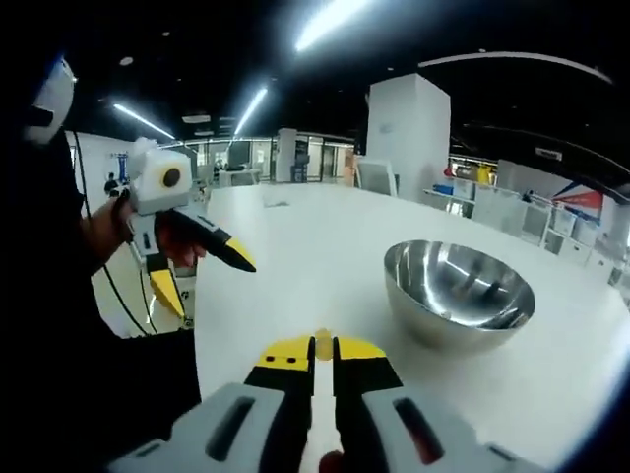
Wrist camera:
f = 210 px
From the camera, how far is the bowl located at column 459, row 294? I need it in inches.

9.0

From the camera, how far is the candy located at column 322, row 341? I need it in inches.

4.4

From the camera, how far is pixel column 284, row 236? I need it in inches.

21.0

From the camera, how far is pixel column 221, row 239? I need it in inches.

8.5

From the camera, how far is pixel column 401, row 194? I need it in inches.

116.0

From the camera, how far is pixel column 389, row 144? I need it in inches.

116.4

